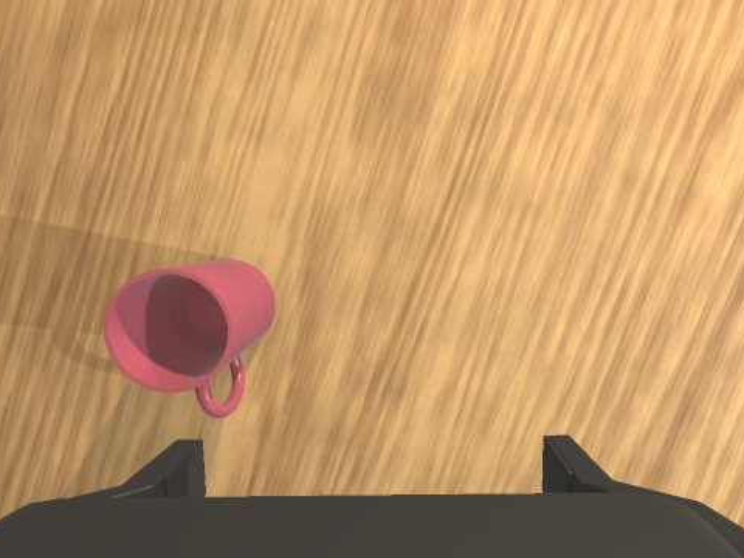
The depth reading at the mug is 0.38 m.
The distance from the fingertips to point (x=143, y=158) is 0.35 m.
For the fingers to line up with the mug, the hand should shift 0.17 m left.
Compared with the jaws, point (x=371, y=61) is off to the left.
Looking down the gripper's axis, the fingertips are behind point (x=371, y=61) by 0.26 m.
